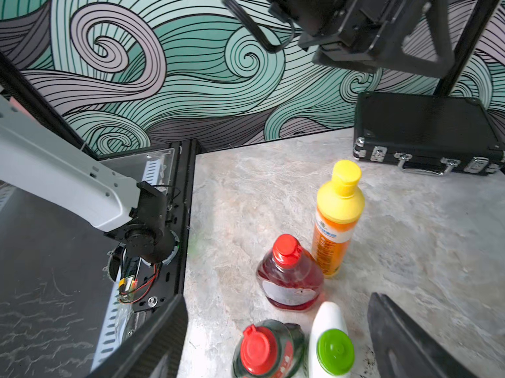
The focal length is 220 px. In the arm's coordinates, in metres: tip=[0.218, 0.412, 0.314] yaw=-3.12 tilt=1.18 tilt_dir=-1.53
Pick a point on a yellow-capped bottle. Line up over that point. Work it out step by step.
Yellow-capped bottle: at (341, 199)
Spot straight below the gripper: (280, 347)
Offset right in the picture ≈ 0.067 m
Offset up in the picture ≈ 0.119 m
Picture right, in the arm's axes = (cos(yaw), sin(yaw)) = (cos(-3.12), sin(-3.12)) = (-1.000, -0.022)
Picture up, in the arm's axes = (-sin(yaw), cos(yaw)) = (0.022, -1.000)
Move = offset right · picture right + offset up · picture up = 0.067 · (-1.000, -0.022) + 0.119 · (0.022, -1.000) = (-0.064, -0.120) m
Target = tip + move = (0.218, 0.412) + (-0.064, -0.120) = (0.154, 0.292) m
Distance to move = √((-0.064)² + (-0.120)²) = 0.136 m
Lined up to begin with (within 0.02 m)? 0.136 ≥ 0.02, so no
